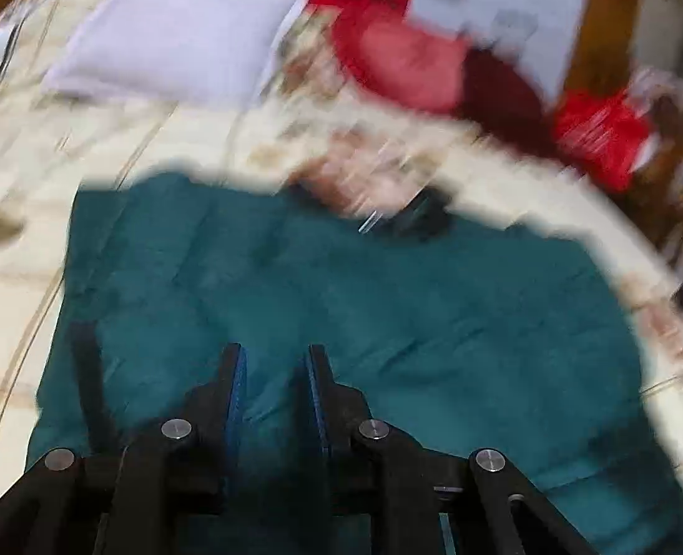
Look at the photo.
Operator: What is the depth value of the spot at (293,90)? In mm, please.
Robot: 764
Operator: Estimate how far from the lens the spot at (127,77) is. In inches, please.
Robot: 19.4
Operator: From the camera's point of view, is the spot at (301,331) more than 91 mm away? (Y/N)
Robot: Y.
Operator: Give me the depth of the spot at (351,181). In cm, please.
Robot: 44.6
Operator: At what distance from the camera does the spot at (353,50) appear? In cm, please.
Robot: 85.4
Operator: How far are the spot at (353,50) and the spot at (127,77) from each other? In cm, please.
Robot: 58.3
